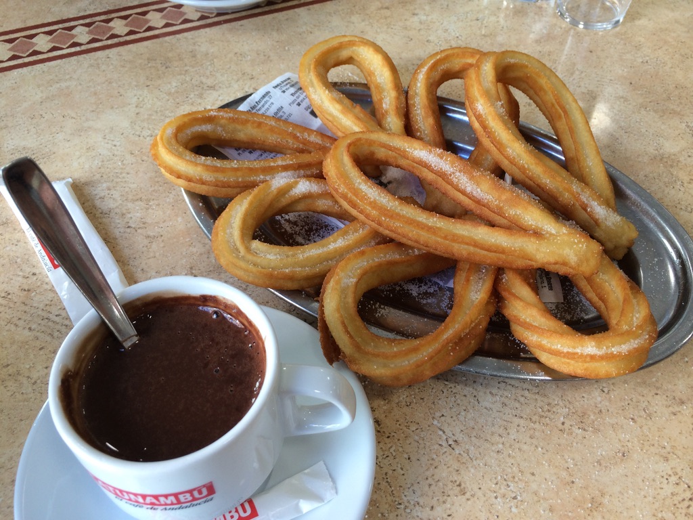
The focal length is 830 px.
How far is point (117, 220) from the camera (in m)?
0.462
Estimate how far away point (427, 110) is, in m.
0.462
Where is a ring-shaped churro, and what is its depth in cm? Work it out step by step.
Position in the image: (465, 190)
Endpoints: (325, 159), (598, 265)
Span in pixels = sqrt((598 - 325)**2 + (265 - 159)**2) = 293 px
Real span ~ 13.6 cm
Depth = focal length * real span / span in pixels = 830 * 13.6 / 293 = 38.5 cm
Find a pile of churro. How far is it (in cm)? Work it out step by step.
Position in the image: (432, 227)
Endpoints: (162, 130), (639, 289)
Span in pixels = sqrt((639 - 162)**2 + (289 - 130)**2) = 503 px
Real span ~ 24.4 cm
Depth = focal length * real span / span in pixels = 830 * 24.4 / 503 = 40.3 cm
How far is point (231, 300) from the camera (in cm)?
31.7
